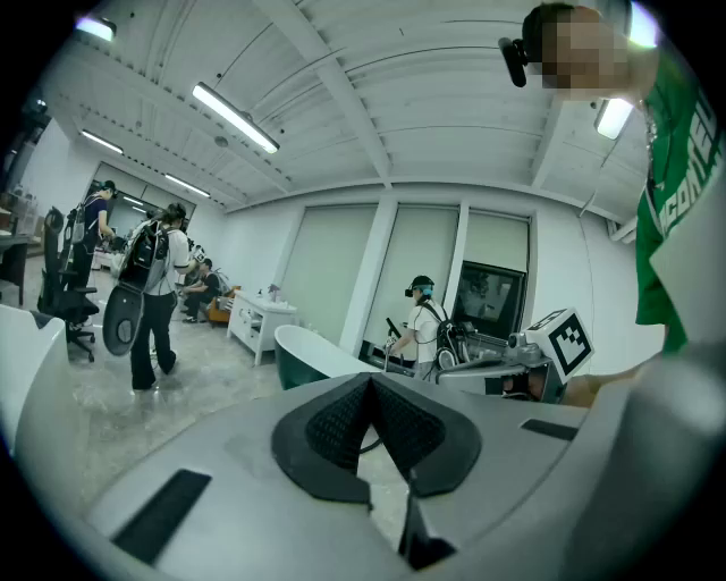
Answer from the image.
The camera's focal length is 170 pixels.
Find the depth of the spot at (361, 338). Answer in cm.
=> 199
Need the closer of the spot at (496, 302) and the spot at (246, 247) to the camera.
=> spot at (496, 302)
Which has the lower depth value, the spot at (374, 219) or the spot at (266, 280)?
=> spot at (374, 219)
The spot at (321, 168) vs the spot at (292, 178), which is nearer the lens?
=> spot at (321, 168)
How far from the spot at (374, 219) is the spot at (496, 302)? Answer in cm.
=> 171
